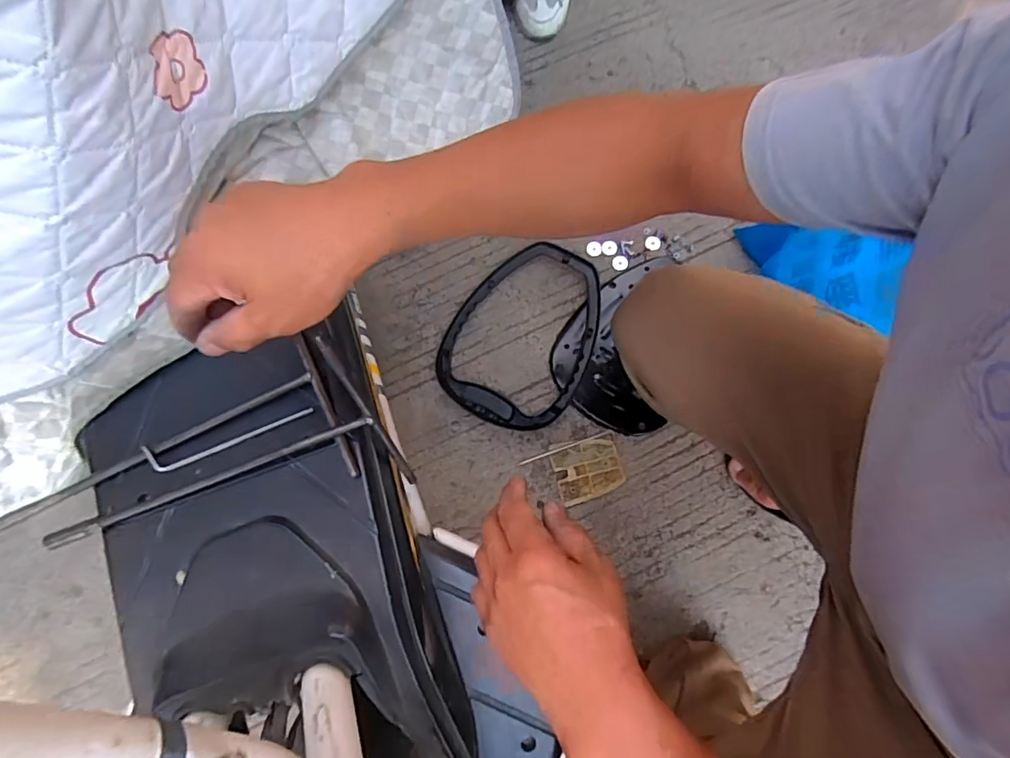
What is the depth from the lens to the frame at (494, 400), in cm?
84.1
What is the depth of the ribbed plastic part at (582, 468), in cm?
82.0
